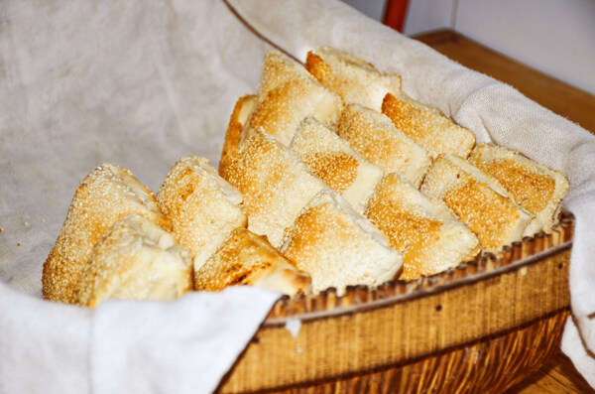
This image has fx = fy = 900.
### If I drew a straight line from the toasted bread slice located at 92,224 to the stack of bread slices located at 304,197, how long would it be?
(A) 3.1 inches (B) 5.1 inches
B

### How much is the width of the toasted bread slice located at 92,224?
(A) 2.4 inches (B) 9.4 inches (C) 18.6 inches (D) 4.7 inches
A

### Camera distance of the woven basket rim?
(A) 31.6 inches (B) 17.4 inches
B

